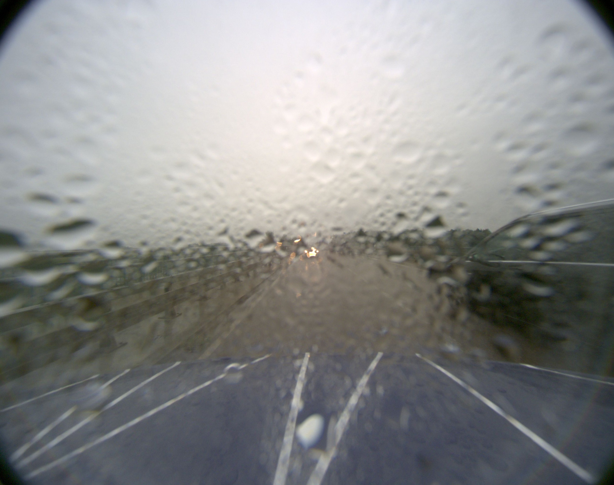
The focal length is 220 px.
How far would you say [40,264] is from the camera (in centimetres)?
435

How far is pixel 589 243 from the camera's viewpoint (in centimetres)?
238

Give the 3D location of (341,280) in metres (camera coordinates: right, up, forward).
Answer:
(1.36, -1.47, 8.84)

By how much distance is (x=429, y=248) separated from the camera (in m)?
14.3

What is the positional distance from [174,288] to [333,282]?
5.56 meters

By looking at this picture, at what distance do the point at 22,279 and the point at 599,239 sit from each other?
8796mm

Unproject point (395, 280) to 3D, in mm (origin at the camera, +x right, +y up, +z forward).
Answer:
(3413, -1412, 8446)

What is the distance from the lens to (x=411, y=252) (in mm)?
16941

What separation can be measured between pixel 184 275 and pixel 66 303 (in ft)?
14.6

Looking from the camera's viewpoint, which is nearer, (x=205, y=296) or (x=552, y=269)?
(x=552, y=269)

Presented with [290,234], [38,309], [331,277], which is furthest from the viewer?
[290,234]

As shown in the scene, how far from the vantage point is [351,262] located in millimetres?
16326

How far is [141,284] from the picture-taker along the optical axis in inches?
273

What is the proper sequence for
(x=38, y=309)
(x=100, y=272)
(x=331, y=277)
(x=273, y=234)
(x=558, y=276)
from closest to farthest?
(x=558, y=276) < (x=38, y=309) < (x=100, y=272) < (x=331, y=277) < (x=273, y=234)

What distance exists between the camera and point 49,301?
14.7ft

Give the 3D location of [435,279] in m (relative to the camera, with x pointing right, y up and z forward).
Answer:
(5.06, -1.38, 8.57)

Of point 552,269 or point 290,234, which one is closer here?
point 552,269

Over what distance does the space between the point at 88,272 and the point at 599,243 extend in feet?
29.9

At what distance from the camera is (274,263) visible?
16309 mm

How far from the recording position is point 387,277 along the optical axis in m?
9.15

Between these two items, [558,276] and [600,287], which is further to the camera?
[558,276]

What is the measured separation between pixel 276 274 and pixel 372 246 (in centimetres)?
1923

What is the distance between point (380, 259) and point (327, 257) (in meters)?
5.35
